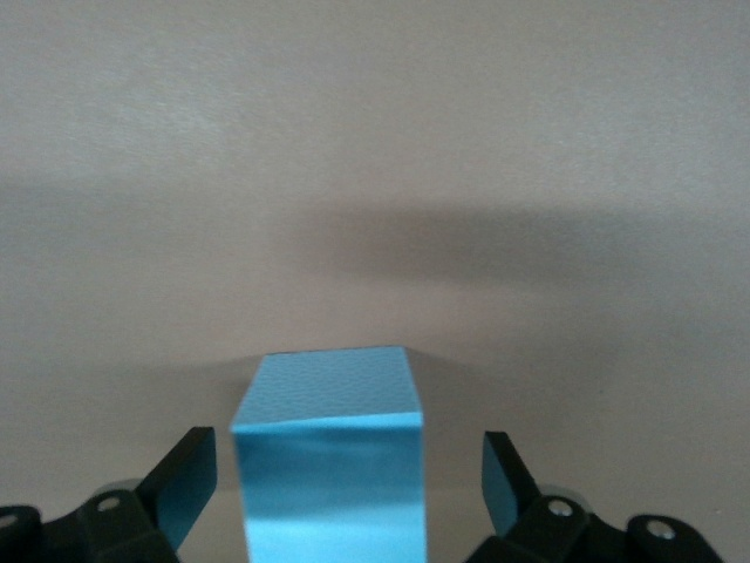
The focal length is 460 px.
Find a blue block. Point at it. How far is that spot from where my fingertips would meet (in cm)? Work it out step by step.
Where the fingertips would meet: at (350, 458), depth ~ 16.4 cm
Blue block: at (329, 470), depth ~ 13.8 cm
Forward = object depth - fingertip depth = 13.8 - 16.4 = -2.6 cm
Right of the fingertips ~ -0.5 cm
Down from the fingertips ~ -0.6 cm
Total distance = sqrt(forward**2 + right**2 + down**2) = sqrt((-2.6)**2 + (-0.5)**2 + (-0.6)**2) = 2.7 cm
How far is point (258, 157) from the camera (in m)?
0.18
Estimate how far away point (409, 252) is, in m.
0.19
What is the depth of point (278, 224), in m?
0.19
